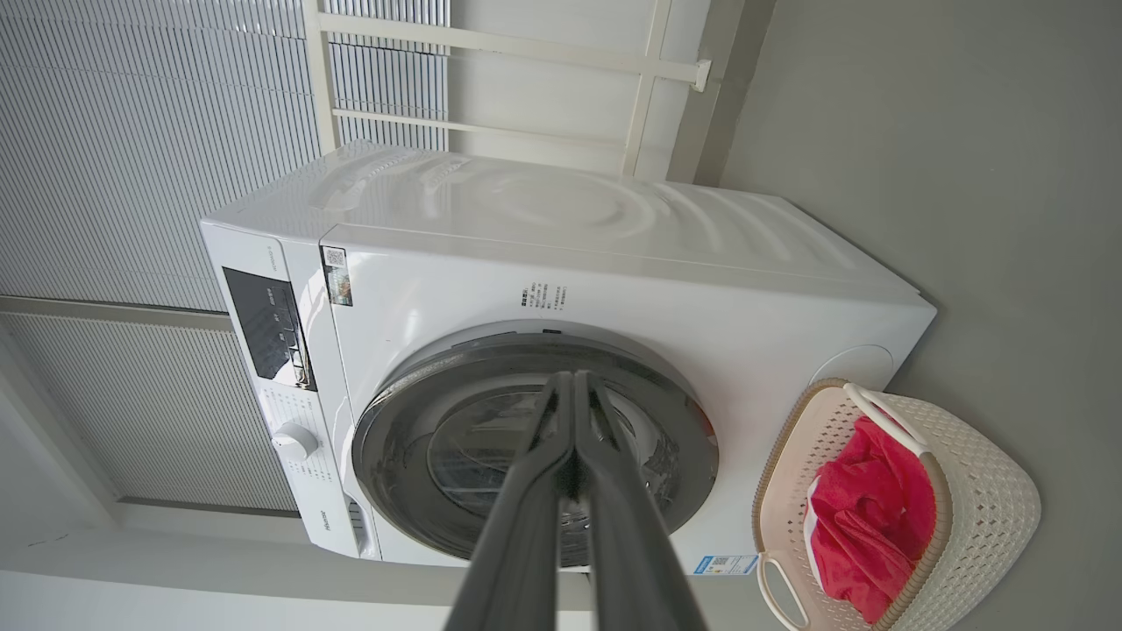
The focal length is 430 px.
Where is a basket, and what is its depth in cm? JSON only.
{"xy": [987, 498], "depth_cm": 32.9}
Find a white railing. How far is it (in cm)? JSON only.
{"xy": [644, 64], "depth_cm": 105.5}
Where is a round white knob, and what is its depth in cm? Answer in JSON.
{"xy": [294, 441], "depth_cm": 58.0}
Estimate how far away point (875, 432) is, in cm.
46.5
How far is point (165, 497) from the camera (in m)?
2.150
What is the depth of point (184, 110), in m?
1.230
